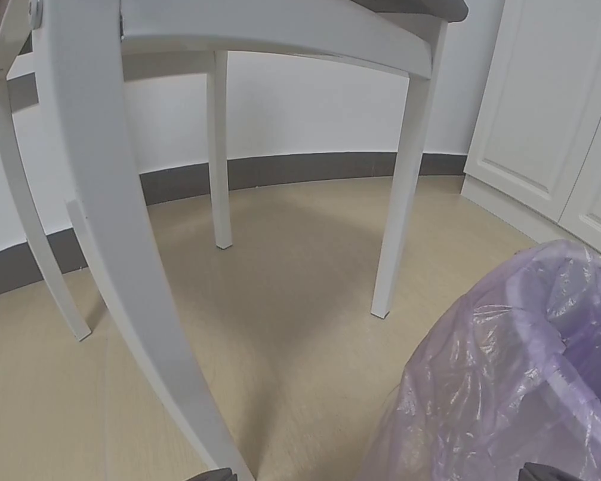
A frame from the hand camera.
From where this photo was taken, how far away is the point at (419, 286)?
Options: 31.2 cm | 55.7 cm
55.7 cm
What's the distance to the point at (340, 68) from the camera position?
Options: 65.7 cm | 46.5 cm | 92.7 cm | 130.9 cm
92.7 cm
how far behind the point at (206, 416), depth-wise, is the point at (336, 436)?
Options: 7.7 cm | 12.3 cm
12.3 cm
